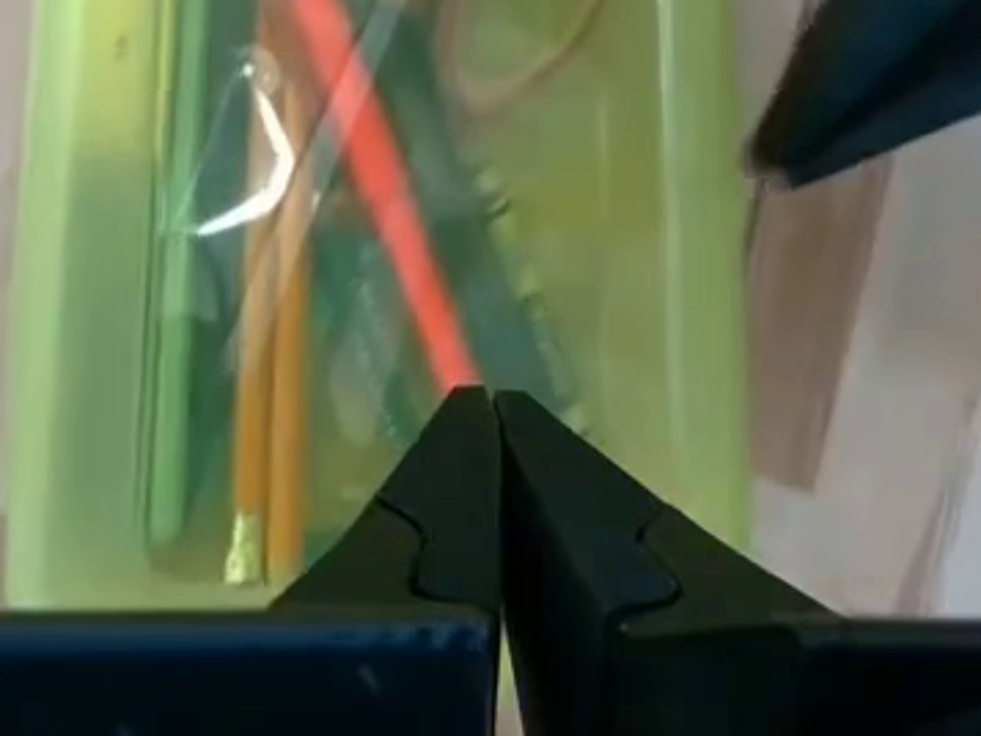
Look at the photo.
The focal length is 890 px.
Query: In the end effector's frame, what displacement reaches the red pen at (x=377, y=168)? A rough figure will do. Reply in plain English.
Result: To touch the red pen at (x=377, y=168), the robot must shift its gripper 1 inch left, 0 inches up and 4 inches forward.
